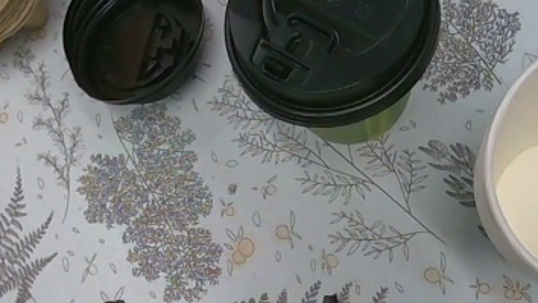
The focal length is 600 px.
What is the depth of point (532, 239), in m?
0.286
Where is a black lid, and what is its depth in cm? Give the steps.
Pixel: (335, 3)
Opposite edges: (227, 19), (438, 19)
Size in pixels = 438 − 227 = 211 px
Actual size ≈ 8.4 cm
Depth = focal length × actual size ÷ size in pixels = 600 × 8.4 ÷ 211 = 23.9 cm
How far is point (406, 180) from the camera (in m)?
0.339
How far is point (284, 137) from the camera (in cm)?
36.2
